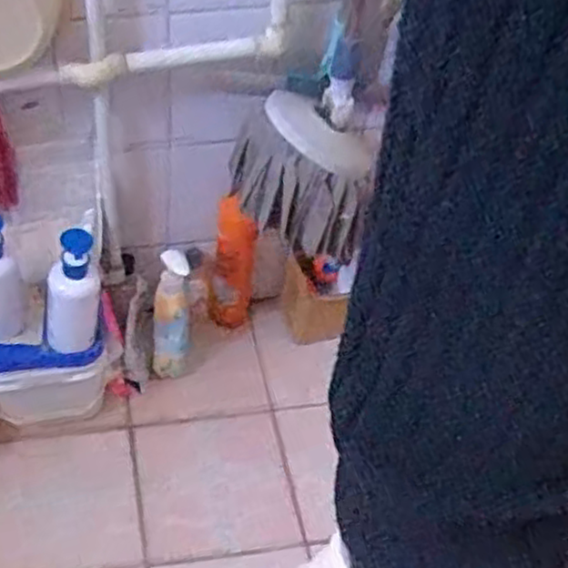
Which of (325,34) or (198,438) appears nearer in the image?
(325,34)

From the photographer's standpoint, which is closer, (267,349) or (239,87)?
(239,87)

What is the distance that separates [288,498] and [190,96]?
626 millimetres

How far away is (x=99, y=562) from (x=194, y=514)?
0.551 feet

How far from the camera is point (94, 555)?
1.01 metres

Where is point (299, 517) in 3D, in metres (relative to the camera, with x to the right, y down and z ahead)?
(0.026, 0.368, 1.111)

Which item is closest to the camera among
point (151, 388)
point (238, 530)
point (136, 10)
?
point (136, 10)

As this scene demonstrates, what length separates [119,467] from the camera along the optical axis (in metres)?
1.12

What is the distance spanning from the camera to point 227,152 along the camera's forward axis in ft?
3.73

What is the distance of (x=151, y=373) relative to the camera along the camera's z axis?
48.55 inches

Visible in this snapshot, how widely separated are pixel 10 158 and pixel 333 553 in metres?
0.73

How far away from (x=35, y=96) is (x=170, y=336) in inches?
16.88

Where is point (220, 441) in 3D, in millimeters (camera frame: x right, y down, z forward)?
(-107, 266, 1194)

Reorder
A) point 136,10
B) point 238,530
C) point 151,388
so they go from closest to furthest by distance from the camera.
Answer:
point 136,10, point 238,530, point 151,388

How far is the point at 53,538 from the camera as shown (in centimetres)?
102.4

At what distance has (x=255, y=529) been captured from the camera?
3.582 feet

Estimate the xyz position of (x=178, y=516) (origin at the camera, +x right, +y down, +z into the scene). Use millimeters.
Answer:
(-163, 366, 1085)

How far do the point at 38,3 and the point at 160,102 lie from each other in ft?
0.70

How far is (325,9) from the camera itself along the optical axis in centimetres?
99.7

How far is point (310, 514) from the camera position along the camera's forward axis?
43.86 inches

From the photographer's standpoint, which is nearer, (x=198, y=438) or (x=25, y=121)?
(x=25, y=121)

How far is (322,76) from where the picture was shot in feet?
3.49

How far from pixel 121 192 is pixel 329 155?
0.35 meters
